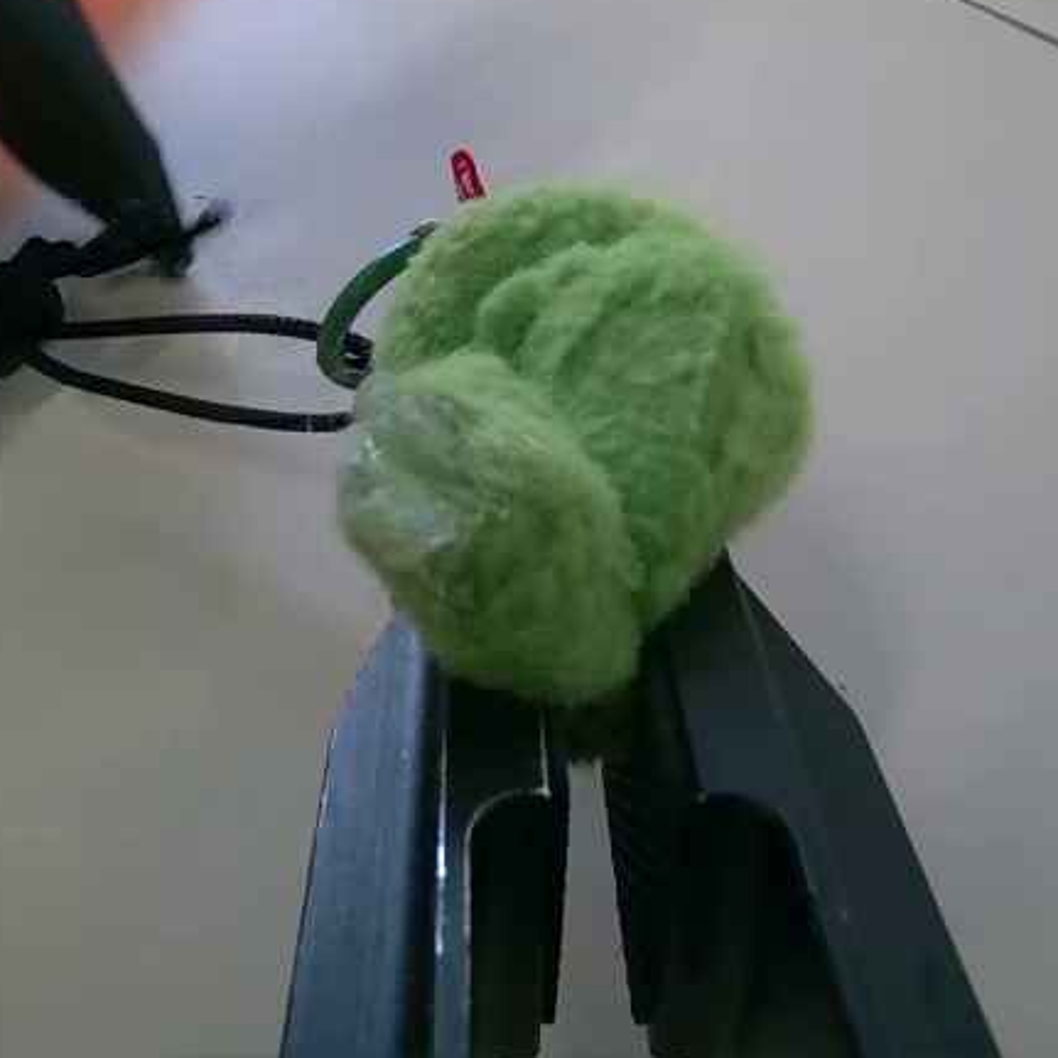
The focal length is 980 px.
- How wide does the fuzzy green ball at pixel (573,462) measure? Round it. Tell me briefly.
- The real-world width of the fuzzy green ball at pixel (573,462) is close to 3 cm.
